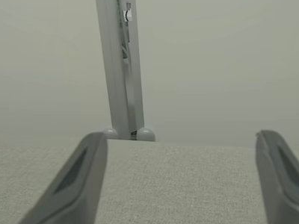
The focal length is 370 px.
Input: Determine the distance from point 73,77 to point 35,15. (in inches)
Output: 5.5
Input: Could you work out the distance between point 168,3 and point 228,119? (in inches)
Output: 9.8
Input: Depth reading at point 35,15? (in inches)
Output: 27.8
